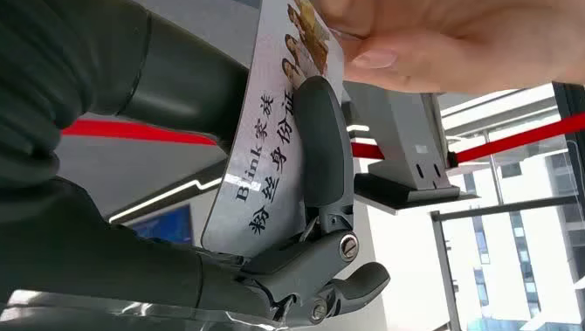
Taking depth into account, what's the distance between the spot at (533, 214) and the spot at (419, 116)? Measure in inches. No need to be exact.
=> Close to 113 inches.
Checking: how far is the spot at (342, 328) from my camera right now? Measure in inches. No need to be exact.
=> It's roughly 132 inches from the lens.
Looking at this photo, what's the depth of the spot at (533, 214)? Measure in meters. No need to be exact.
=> Approximately 3.39 meters.
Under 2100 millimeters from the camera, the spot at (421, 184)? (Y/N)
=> Y
